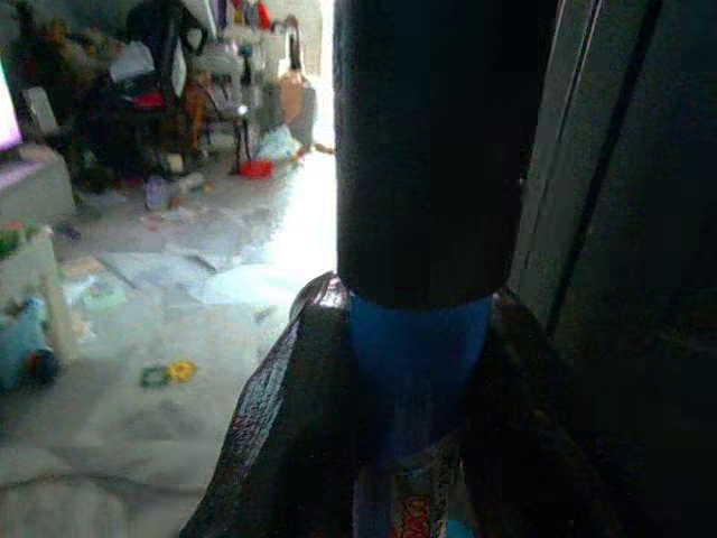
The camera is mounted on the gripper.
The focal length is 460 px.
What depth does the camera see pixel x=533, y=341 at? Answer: approx. 7 cm
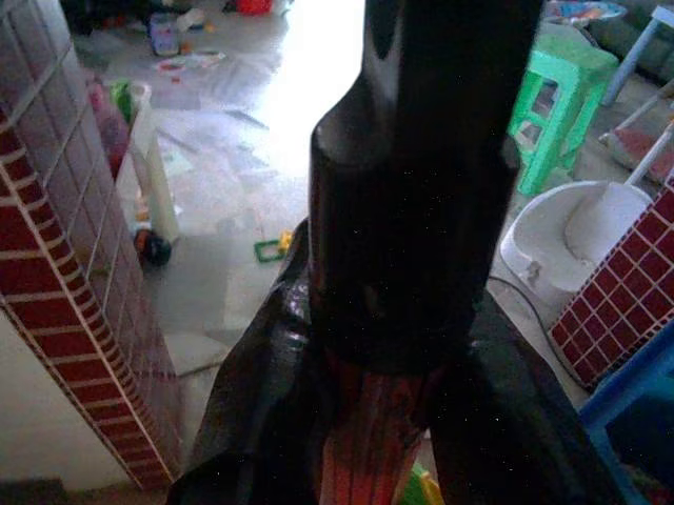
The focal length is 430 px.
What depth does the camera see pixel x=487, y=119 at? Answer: approx. 6 cm
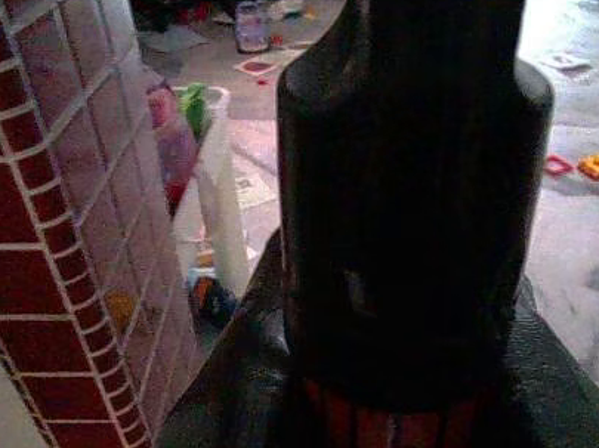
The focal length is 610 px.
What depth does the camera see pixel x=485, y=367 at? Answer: approx. 6 cm
